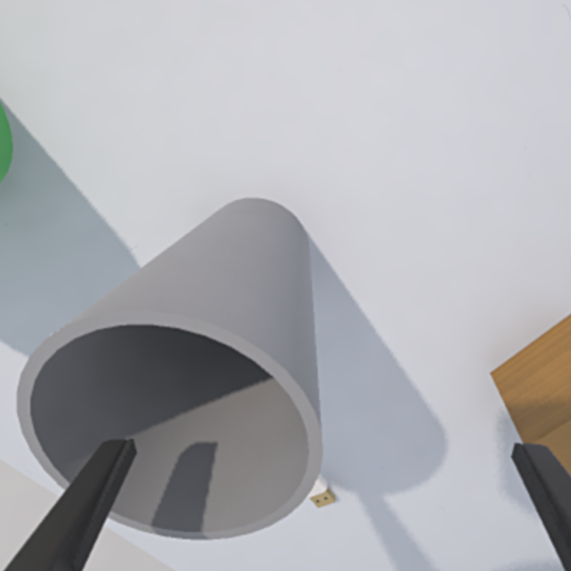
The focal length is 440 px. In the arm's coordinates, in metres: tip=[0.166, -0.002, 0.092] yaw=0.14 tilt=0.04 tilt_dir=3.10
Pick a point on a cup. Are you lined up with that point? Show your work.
Cup: at (192, 384)
Where the gripper would land: (331, 262)
Gap right in the image ≈ -0.046 m
Gap up in the image ≈ -0.017 m
Image right, in the arm's axes = (cos(yaw), sin(yaw)) = (cos(0.14), sin(0.14)) = (0.990, 0.140)
Image up, in the arm's axes = (-sin(yaw), cos(yaw)) = (-0.140, 0.990)
Move = gap right × image right + gap up × image up = -0.046 × (0.990, 0.140) + (-0.017) × (-0.140, 0.990) = (-0.043, -0.023) m
New position = tip + move = (0.166, -0.002) + (-0.043, -0.023) = (0.123, -0.025) m
Distance to move = √((-0.043)² + (-0.023)²) = 0.049 m
Lined up (within 0.02 m)? 0.049 ≥ 0.02, so no
